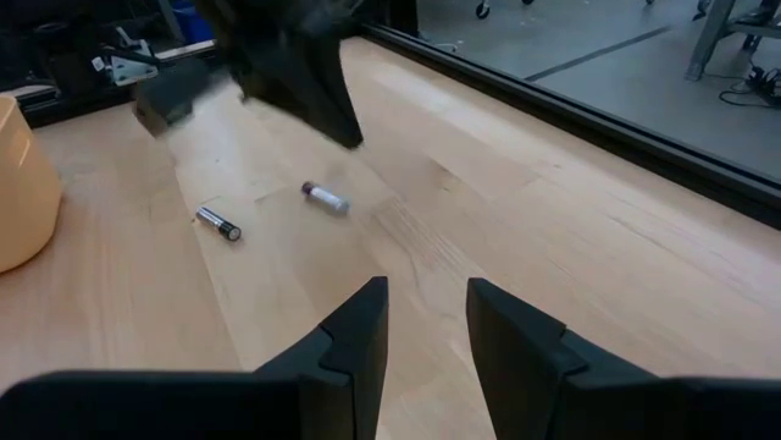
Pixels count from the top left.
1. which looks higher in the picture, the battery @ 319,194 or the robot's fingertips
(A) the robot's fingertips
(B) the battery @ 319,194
(B)
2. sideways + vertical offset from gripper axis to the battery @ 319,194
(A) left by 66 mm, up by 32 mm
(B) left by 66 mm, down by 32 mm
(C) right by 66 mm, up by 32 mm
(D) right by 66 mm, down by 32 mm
(B)
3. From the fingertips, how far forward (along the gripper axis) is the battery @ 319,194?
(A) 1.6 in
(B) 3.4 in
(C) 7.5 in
(C)
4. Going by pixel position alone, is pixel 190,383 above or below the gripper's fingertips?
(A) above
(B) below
(B)
